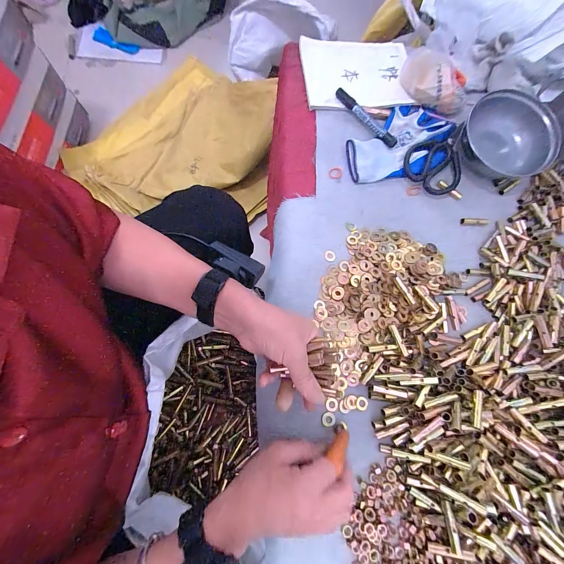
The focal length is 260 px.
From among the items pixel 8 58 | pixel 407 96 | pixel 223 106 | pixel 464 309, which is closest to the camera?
pixel 464 309

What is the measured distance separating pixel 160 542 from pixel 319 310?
0.295 m

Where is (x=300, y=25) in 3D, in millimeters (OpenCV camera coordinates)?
(44, -592, 606)

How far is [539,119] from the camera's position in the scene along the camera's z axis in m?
0.383

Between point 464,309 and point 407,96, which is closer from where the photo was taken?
point 464,309

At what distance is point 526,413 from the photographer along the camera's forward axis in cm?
33.2

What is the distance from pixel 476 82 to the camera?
47.1 centimetres

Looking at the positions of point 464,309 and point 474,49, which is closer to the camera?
point 464,309

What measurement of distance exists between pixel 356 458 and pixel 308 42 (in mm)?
638

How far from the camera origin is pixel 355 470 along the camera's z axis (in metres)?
0.321

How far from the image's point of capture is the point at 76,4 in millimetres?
814

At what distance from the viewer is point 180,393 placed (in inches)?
18.20

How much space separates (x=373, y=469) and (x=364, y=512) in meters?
0.044

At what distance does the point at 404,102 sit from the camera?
44.4cm

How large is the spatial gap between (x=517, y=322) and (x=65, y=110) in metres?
1.102

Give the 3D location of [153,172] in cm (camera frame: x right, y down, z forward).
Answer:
(-37.8, -32.1, 77.1)

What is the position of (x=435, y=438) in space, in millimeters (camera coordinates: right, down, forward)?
(181, 185, 310)

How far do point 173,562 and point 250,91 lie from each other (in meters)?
0.881

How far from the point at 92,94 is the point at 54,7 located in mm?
275

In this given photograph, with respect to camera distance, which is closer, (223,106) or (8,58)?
(8,58)

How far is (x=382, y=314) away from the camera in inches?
14.25

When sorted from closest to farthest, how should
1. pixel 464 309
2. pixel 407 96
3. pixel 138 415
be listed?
pixel 138 415 < pixel 464 309 < pixel 407 96

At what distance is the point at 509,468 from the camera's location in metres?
0.305
